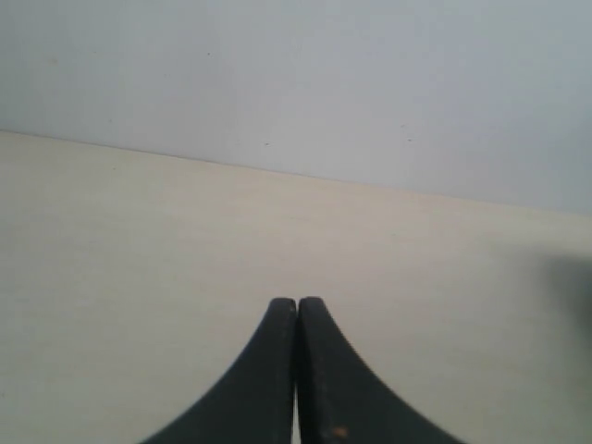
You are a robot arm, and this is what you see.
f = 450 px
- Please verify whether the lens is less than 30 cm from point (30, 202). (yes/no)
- No
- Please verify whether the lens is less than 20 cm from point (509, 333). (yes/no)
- No
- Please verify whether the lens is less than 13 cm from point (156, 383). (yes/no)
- No
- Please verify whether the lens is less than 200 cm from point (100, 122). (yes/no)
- Yes
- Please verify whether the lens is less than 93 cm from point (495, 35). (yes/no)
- Yes
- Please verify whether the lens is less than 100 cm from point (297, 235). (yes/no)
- Yes
